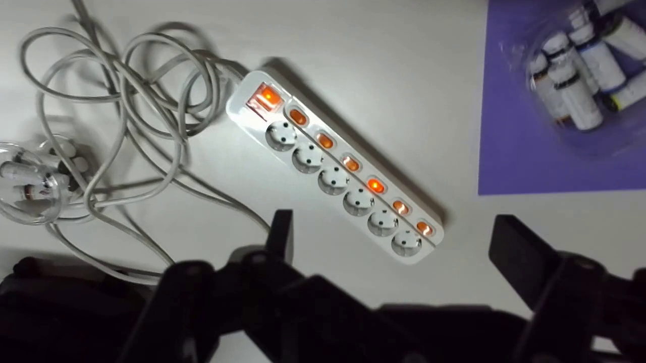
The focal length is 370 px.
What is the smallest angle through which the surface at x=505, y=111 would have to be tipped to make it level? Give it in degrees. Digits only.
1
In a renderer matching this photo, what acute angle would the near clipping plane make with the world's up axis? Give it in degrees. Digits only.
65
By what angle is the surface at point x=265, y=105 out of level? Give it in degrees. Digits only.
1
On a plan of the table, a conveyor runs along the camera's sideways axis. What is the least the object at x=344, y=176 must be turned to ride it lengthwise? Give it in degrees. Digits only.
40
